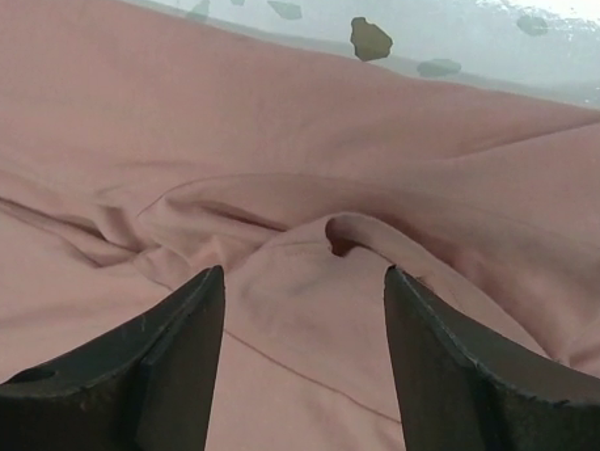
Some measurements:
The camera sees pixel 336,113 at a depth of 21.0 cm.
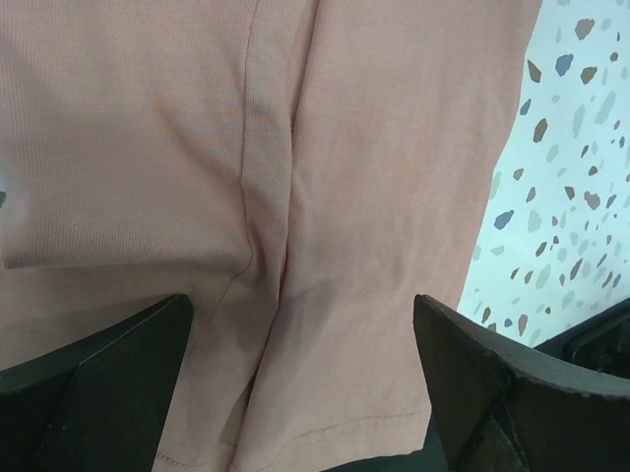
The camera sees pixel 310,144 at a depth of 16.0 cm.
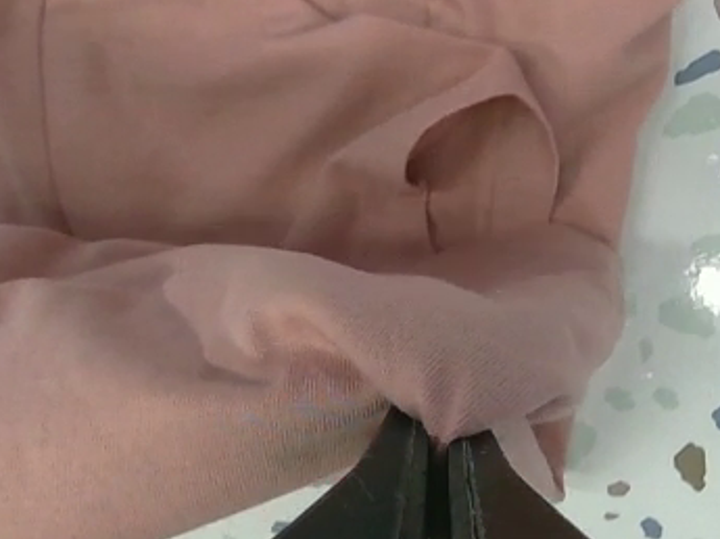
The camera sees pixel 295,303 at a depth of 14.1 cm.
